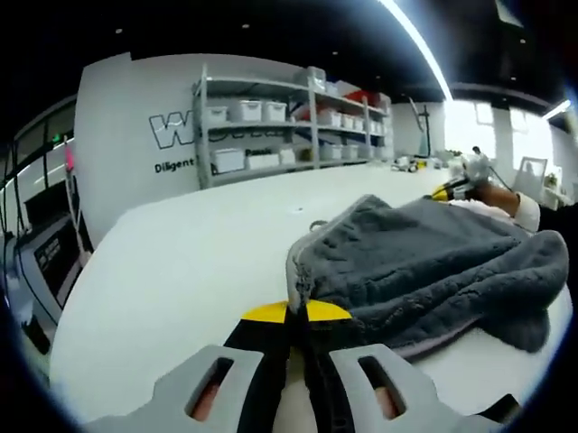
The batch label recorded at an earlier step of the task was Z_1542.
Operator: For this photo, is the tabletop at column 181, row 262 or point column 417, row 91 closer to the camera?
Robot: tabletop at column 181, row 262
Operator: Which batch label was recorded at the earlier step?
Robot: Batch label Z_1542
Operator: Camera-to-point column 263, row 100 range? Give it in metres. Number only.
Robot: 2.50
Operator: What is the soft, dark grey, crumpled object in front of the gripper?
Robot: It is a piece of fabric, such as a towel or cloth.
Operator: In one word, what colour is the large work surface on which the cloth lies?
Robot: White
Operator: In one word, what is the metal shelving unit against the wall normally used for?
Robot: Storage
